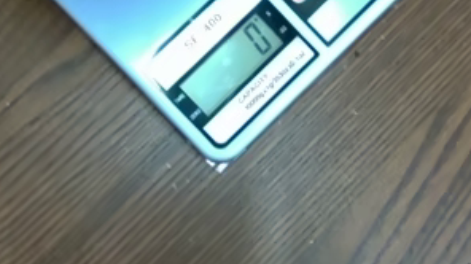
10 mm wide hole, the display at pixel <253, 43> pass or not No.
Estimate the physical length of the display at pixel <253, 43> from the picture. 52 mm.
